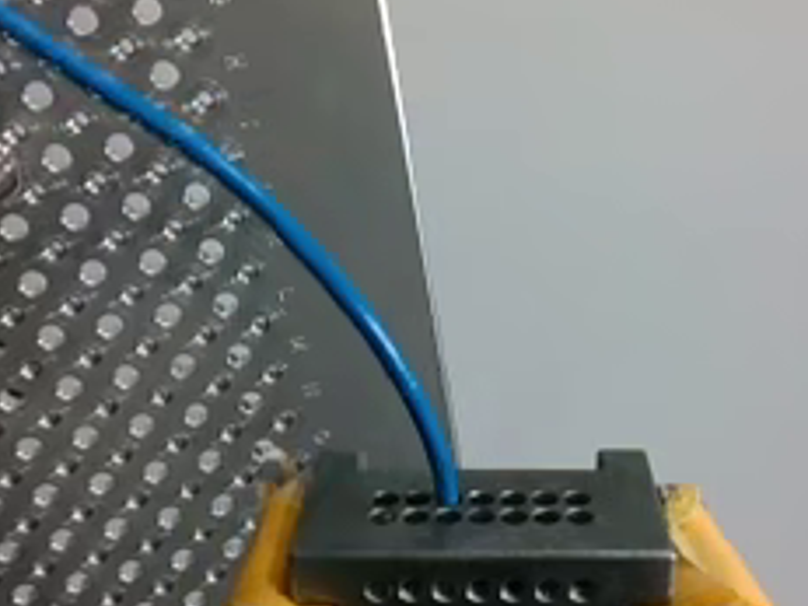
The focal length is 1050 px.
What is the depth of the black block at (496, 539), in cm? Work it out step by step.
Real size ≈ 4.1 cm
Endpoints: (295, 539), (669, 539)
Size in the image = 669 - 295 = 374 px
Distance = focal length × real size / size in the image = 1050 × 4.1 / 374 = 11.5 cm
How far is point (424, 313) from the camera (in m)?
0.388
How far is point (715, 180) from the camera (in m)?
1.021
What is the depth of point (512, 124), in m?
0.942
